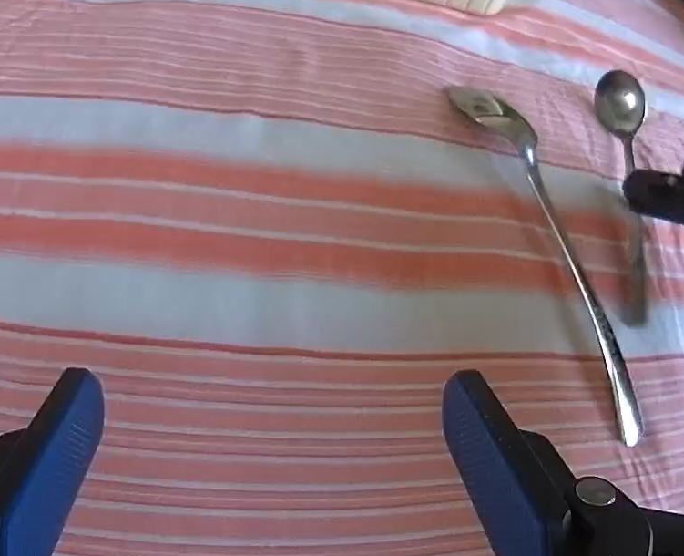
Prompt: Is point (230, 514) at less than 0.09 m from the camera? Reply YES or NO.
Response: NO

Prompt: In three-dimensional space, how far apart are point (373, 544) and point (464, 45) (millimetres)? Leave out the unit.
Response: 275

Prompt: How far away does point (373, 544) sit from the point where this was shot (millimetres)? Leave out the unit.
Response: 155

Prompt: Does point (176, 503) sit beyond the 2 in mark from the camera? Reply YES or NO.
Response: YES

